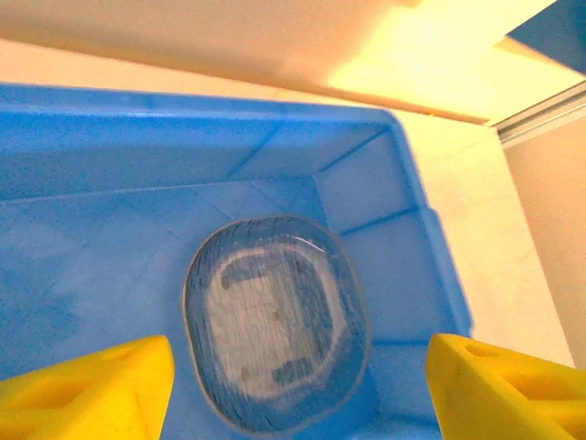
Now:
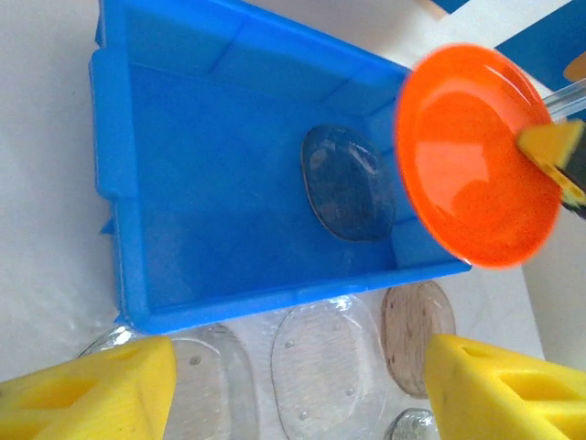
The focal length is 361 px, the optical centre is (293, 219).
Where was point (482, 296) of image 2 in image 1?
hidden
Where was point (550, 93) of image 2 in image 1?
[582, 79]
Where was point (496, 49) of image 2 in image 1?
[507, 36]
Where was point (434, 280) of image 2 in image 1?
hidden
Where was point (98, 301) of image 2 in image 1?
out of view
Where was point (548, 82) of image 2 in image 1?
[580, 66]
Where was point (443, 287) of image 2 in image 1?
hidden
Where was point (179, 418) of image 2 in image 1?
out of view
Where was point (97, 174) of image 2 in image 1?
out of view
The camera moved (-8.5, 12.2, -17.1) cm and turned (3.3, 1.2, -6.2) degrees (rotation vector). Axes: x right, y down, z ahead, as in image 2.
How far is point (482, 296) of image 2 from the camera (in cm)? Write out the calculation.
Same point in image 1: hidden, so can't triangulate
Estimated depth ~ 58.6 cm
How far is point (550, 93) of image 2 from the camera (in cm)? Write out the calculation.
Same point in image 1: (582, 79)
Lens distortion: small
Without the rotation = (582, 79) rotated by (-3.3, -1.2, 6.2) degrees = (577, 135)
Disparity in y = 135 - 93 = 42 px
Pixels from centre = 135 - 219 = -84 px
Depth = (focal length * move down - pixels from centre * move ahead) / disparity = (361 * 12.2 - (-84) * (-17.1)) / 42 = (4404.2 - 1436.4) / 42 = 2967.8 / 42 = 70.7 cm
